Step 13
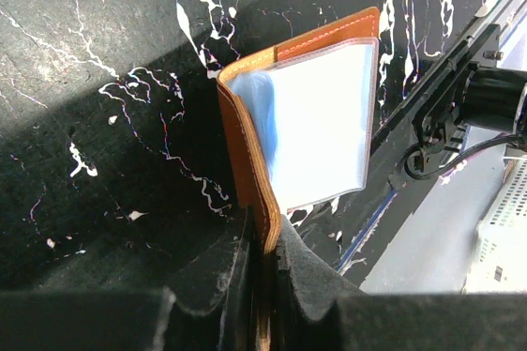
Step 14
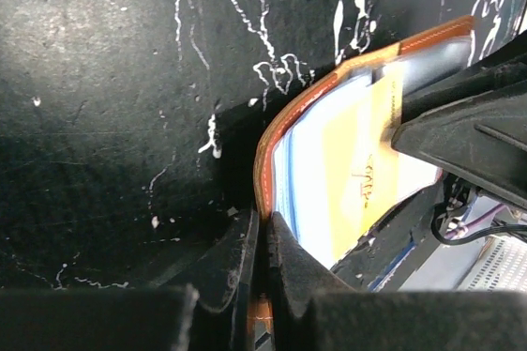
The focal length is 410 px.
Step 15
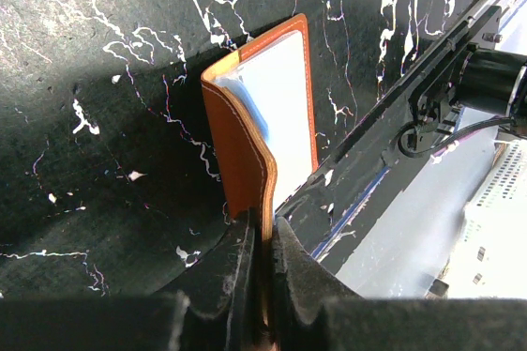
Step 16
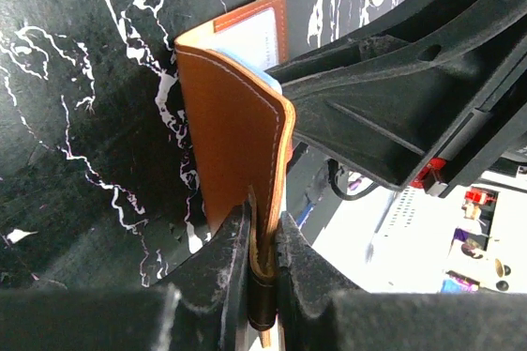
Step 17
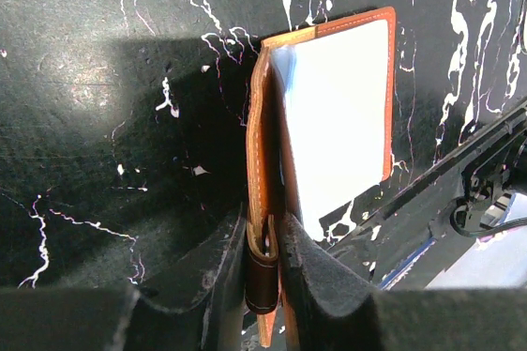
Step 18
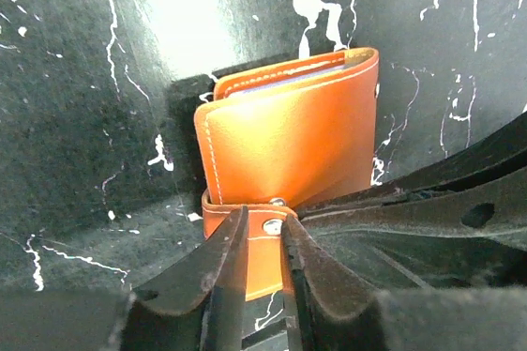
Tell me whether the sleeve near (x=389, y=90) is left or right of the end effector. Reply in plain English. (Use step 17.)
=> In the photo, the sleeve near (x=389, y=90) is found to the right of the gripper.
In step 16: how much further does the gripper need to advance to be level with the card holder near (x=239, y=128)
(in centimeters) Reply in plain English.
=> The fingertips would come level with the card holder near (x=239, y=128) after a forward move of 1.9 centimetres.
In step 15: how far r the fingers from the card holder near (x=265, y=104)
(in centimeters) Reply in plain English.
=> The card holder near (x=265, y=104) lies roughly 8.1 centimetres from the fingertips.
